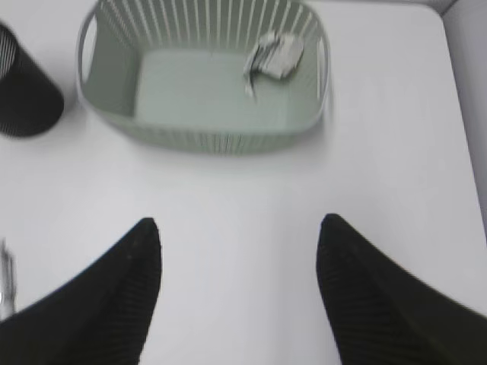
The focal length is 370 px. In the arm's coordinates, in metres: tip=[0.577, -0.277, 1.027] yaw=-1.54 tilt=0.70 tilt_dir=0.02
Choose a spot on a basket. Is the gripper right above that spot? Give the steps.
Basket: pixel (202, 137)
Going straight down, the gripper lands at: (235, 264)
Error right in the picture: about -0.028 m
Error up in the picture: about 0.101 m
Picture right, in the arm's axes = (cos(yaw), sin(yaw)) = (cos(-1.54), sin(-1.54)) = (0.031, -1.000)
Picture up, in the arm's axes = (-sin(yaw), cos(yaw)) = (1.000, 0.031)
Move = error right * picture right + error up * picture up = -0.028 * (0.031, -1.000) + 0.101 * (1.000, 0.031) = (0.100, 0.031) m
Goal = tip + move = (0.577, -0.277) + (0.100, 0.031) = (0.677, -0.246) m
Distance to move = sqrt(0.100^2 + 0.031^2) = 0.105 m
Lined up (within 0.02 m)? 0.105 >= 0.02, so no
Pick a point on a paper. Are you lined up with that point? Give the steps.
Paper: pixel (275, 54)
Going straight down, the gripper lands at: (235, 264)
Error right in the picture: about 0.039 m
Error up in the picture: about 0.198 m
Picture right, in the arm's axes = (cos(yaw), sin(yaw)) = (cos(-1.54), sin(-1.54)) = (0.031, -1.000)
Picture up, in the arm's axes = (-sin(yaw), cos(yaw)) = (1.000, 0.031)
Move = error right * picture right + error up * picture up = 0.039 * (0.031, -1.000) + 0.198 * (1.000, 0.031) = (0.199, -0.033) m
Goal = tip + move = (0.577, -0.277) + (0.199, -0.033) = (0.776, -0.310) m
Distance to move = sqrt(0.199^2 + (-0.033)^2) = 0.202 m
Lined up (within 0.02 m)? 0.202 >= 0.02, so no
